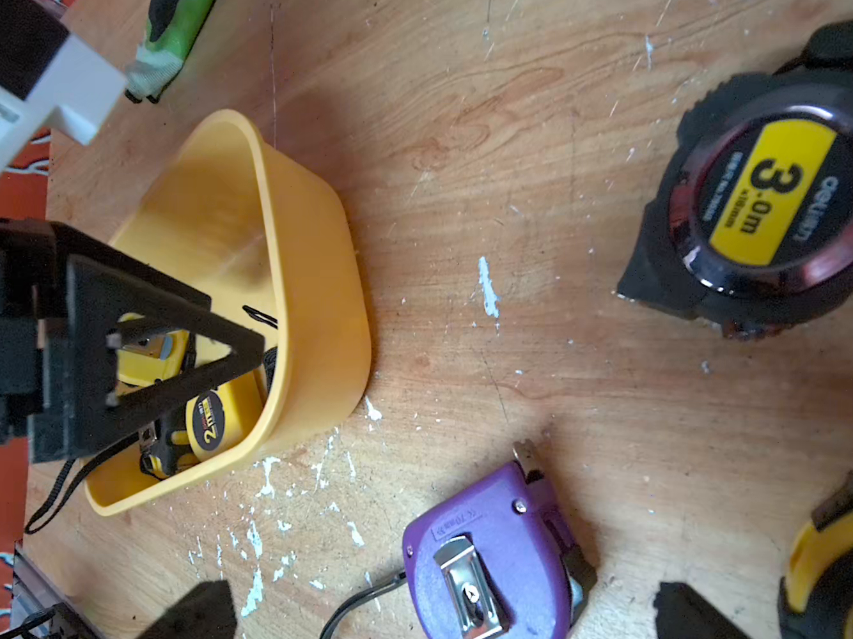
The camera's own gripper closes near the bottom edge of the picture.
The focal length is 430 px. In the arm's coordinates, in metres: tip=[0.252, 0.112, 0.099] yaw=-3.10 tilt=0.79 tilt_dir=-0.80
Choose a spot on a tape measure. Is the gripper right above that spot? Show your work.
Tape measure: at (780, 212)
Where the gripper would land: (563, 533)
Error right in the picture ≈ 0.066 m
Error up in the picture ≈ 0.087 m
Picture right, in the arm's axes = (cos(yaw), sin(yaw)) = (cos(-3.10), sin(-3.10)) = (-0.999, -0.042)
Picture up, in the arm's axes = (-sin(yaw), cos(yaw)) = (0.042, -0.999)
Move = error right × picture right + error up × picture up = 0.066 × (-0.999, -0.042) + 0.087 × (0.042, -0.999) = (-0.062, -0.090) m
Target = tip + move = (0.252, 0.112) + (-0.062, -0.090) = (0.190, 0.022) m
Distance to move = √((-0.062)² + (-0.090)²) = 0.109 m
Lined up (within 0.02 m)? 0.109 ≥ 0.02, so no
